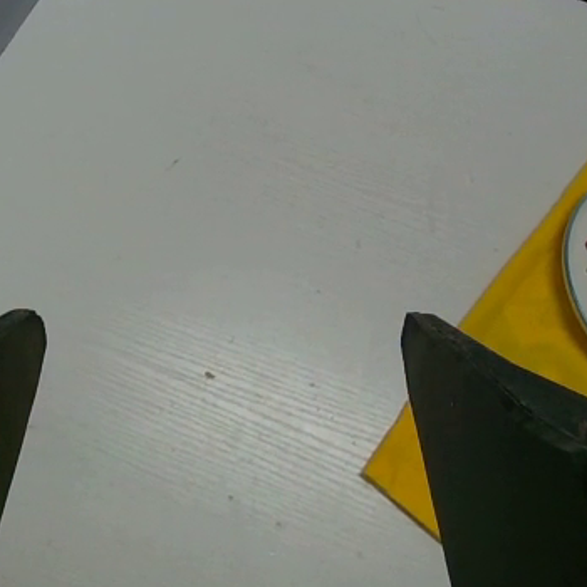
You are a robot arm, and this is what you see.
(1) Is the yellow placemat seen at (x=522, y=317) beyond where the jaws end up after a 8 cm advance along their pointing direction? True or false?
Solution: True.
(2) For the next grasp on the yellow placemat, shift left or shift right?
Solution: Right.
